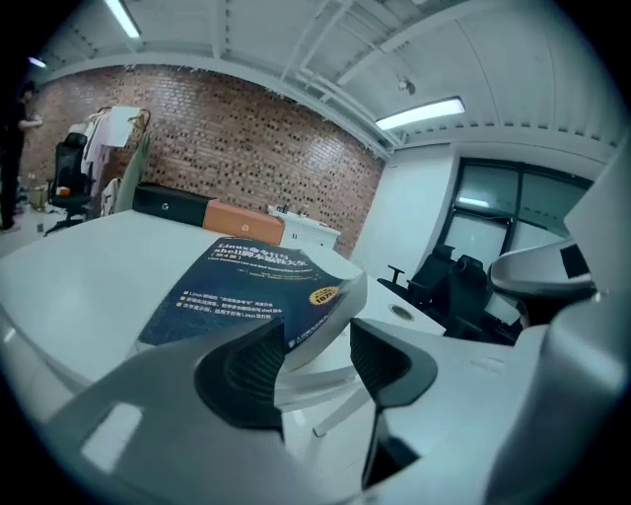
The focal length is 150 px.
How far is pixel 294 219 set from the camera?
5.898 feet

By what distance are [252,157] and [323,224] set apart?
1.430m

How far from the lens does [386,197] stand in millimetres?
2440

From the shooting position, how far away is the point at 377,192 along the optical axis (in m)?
2.666

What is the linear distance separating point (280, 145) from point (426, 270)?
8.036 feet

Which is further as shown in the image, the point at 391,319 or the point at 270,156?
the point at 270,156

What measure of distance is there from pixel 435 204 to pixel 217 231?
92.76 inches

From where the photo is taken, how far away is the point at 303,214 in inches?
88.29

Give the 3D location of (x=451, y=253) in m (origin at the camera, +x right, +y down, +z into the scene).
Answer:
(1.463, 0.065, 1.301)

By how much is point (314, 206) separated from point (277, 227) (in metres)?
1.928

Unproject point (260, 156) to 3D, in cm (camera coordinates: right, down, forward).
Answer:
(-74.9, -122.6, 173.4)

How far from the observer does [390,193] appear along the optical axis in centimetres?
237.8

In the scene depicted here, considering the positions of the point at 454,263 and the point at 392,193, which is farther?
the point at 392,193

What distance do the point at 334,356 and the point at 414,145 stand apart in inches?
117.30

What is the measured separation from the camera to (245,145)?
1.602 m

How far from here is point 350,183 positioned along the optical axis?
242.2 centimetres

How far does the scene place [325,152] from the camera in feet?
6.767

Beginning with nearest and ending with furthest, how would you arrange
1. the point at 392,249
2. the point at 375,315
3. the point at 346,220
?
the point at 375,315
the point at 392,249
the point at 346,220

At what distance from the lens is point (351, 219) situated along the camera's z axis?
8.765 ft

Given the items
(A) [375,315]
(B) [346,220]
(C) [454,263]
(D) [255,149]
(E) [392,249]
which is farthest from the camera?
(B) [346,220]

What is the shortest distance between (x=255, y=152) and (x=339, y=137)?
1.329 meters

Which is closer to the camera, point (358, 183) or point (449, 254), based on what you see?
point (449, 254)

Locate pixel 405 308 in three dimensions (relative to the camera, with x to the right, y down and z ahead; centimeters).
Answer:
(21.9, 14.9, 32.1)
